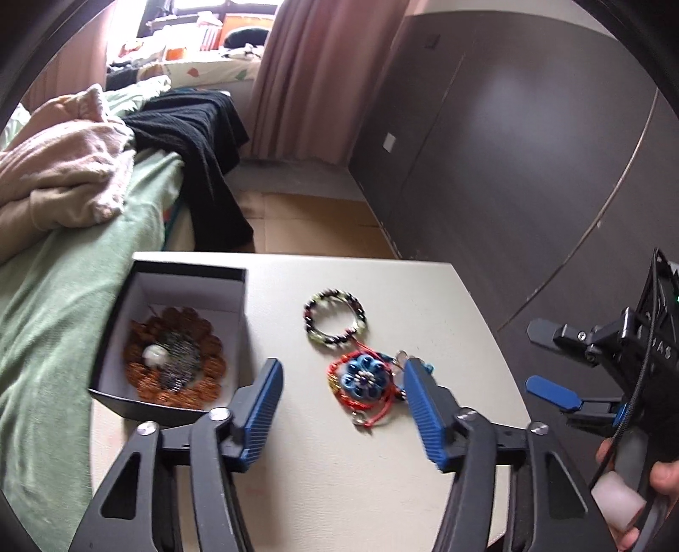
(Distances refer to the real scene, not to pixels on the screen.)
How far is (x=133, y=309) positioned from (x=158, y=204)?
27.3 cm

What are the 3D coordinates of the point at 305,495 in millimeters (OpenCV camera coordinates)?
(-25, 142, 144)

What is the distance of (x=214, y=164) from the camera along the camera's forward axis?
0.579m

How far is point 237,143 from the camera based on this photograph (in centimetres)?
91.6

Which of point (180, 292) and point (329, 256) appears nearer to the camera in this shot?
point (180, 292)

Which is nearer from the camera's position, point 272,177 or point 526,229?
point 526,229

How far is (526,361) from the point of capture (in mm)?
531

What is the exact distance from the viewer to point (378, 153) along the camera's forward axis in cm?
122.0

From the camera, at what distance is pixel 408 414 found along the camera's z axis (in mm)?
208

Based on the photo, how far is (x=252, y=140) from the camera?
3.990 ft

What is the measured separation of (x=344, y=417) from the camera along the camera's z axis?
193 millimetres

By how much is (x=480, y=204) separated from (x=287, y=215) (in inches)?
30.77

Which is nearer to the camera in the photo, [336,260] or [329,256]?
[336,260]

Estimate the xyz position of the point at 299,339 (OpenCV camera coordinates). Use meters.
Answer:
(-0.038, 0.040, 0.230)

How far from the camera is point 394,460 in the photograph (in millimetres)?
177

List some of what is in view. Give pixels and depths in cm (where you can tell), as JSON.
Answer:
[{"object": "white counter", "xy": [340, 476], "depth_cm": 16.0}, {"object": "open black box", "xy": [238, 297]}, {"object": "black knit throw", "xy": [200, 140], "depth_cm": 48.6}, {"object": "blue flower", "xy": [361, 382], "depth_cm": 20.5}, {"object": "bed", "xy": [72, 306]}, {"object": "dark beaded bracelet", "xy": [335, 314]}]

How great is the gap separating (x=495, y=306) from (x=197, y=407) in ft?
2.373

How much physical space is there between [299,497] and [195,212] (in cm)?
66.8
